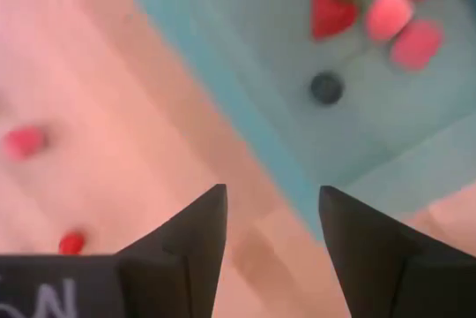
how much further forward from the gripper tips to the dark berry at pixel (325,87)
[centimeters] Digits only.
13.3
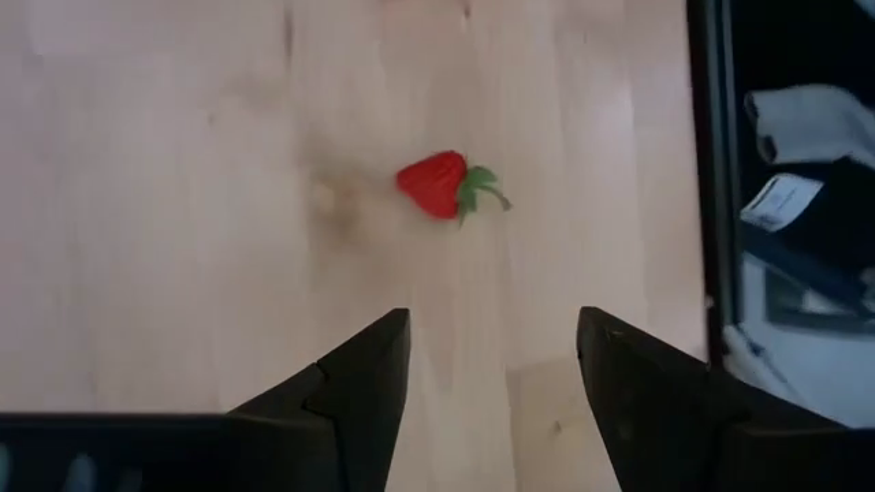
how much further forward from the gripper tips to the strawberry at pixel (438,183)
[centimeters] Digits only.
10.5
